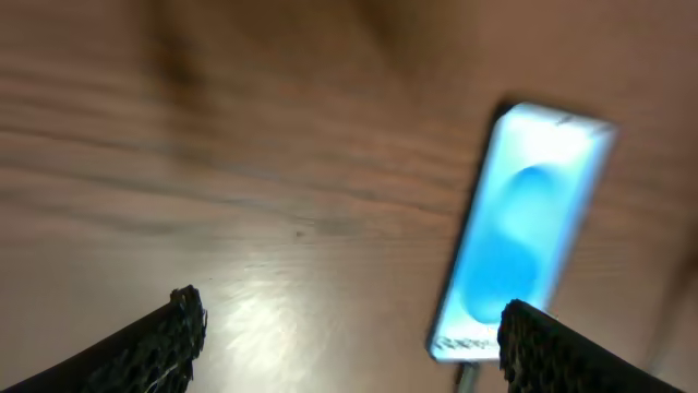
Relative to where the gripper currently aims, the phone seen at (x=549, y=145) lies 0.110 metres right and 0.012 metres up.
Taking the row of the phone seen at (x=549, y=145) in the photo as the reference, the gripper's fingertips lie below it.
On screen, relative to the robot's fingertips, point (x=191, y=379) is lower.
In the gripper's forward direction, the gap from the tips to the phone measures 0.118 metres.
